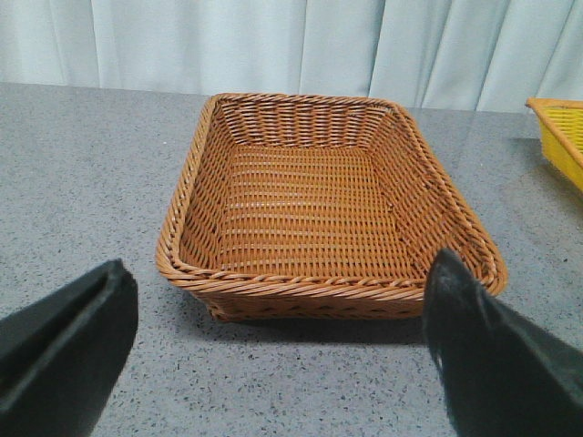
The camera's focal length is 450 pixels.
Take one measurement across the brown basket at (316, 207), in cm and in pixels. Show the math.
Physical span ~ 24.3 cm
Opposite edges: (170, 207), (466, 204)
Span in the image = sqrt((466 - 170)**2 + (207 - 204)**2) = 296 px
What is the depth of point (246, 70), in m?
0.718
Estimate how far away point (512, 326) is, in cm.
7.6
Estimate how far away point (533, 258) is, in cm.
43.1
